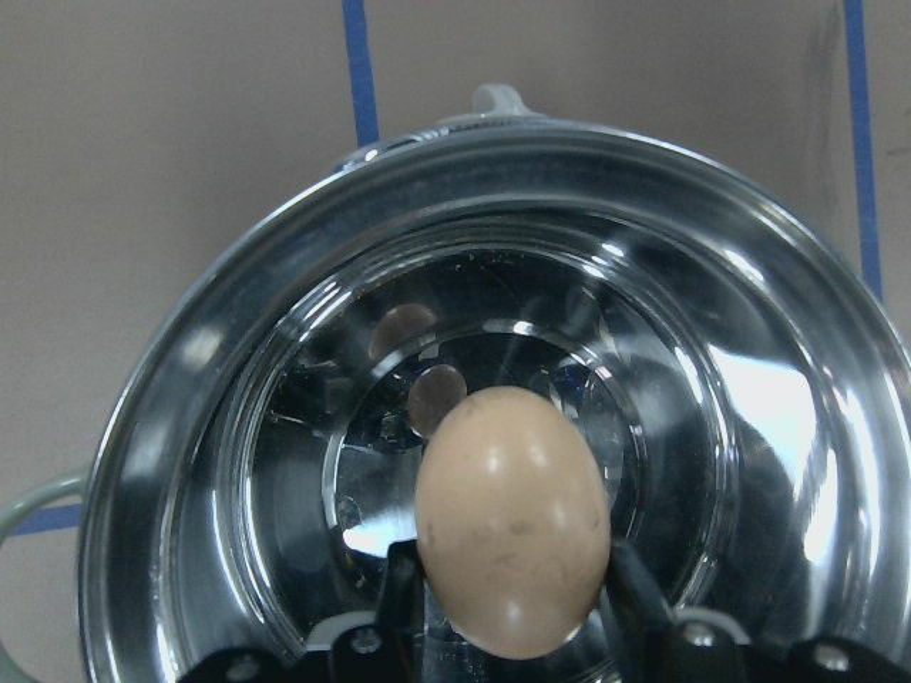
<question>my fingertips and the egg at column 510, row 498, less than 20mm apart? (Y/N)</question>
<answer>N</answer>
